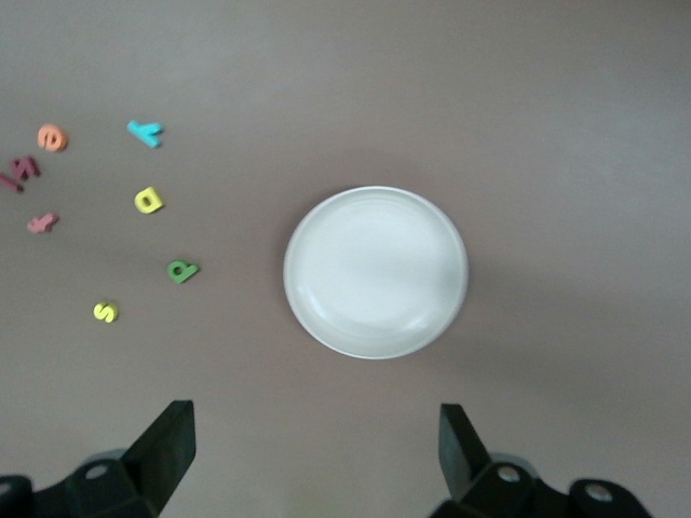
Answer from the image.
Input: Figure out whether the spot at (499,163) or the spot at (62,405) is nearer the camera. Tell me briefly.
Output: The spot at (499,163).
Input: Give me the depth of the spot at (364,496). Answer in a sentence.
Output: I'd estimate 56.6 centimetres.
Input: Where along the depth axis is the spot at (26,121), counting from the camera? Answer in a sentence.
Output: I'd estimate 45.5 centimetres.
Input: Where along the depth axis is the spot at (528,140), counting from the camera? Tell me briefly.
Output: 44.4 centimetres.
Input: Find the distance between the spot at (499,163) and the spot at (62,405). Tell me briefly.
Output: Estimated: 62.5 centimetres.
